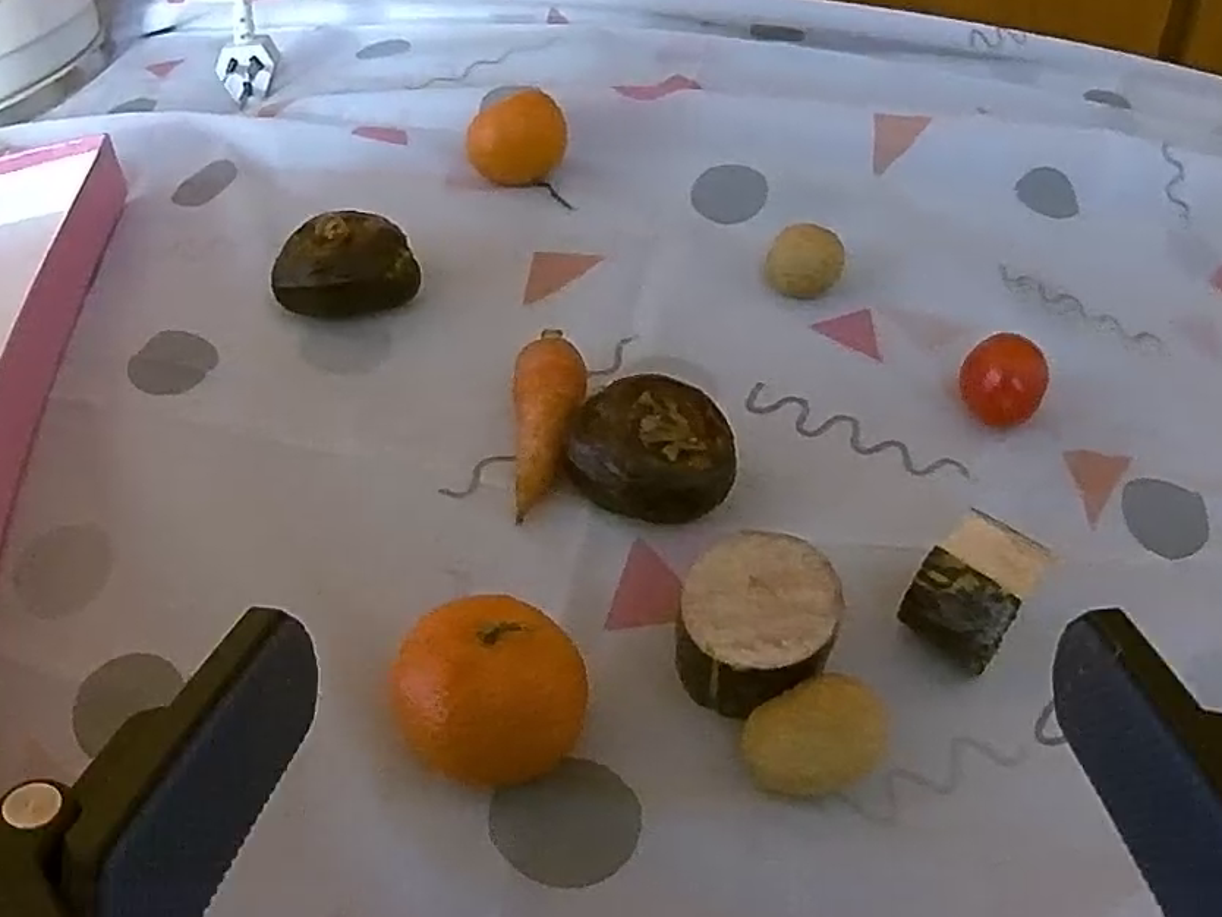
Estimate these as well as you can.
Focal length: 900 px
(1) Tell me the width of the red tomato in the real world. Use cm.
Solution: Approximately 2.9 centimetres.
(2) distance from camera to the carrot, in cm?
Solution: Approximately 23.5 centimetres.
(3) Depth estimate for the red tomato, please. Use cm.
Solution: Approximately 25.1 centimetres.
